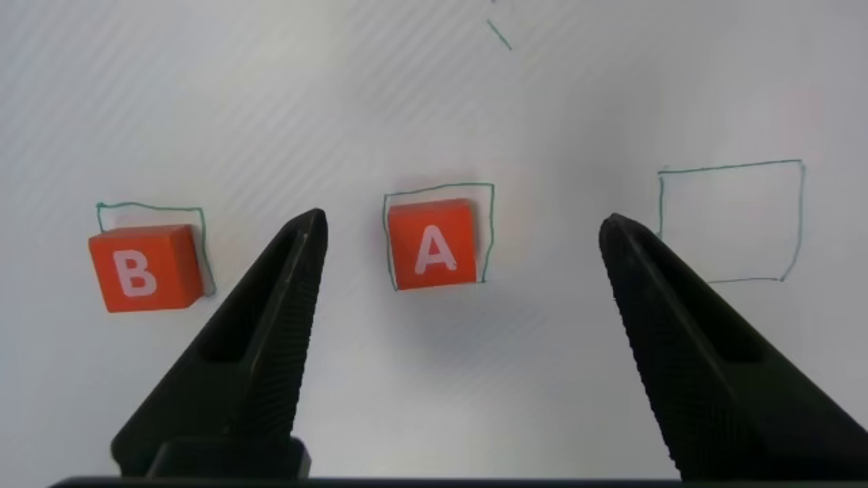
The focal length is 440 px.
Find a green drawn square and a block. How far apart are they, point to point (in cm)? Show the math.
Green drawn square: at (788, 161), depth ≈ 16.8 cm
Block: at (143, 256), depth ≈ 15.6 cm
Offset in the image plane ≈ 24.5 cm
Depth offset = 16.8 − 15.6 = 1.2 cm
Distance = √(offset in the image plane² + depth offset²) = √(24.5² + 1.2²) = 24.5 cm
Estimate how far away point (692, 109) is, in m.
0.16
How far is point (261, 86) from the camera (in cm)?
15.5
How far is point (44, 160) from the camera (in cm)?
15.9
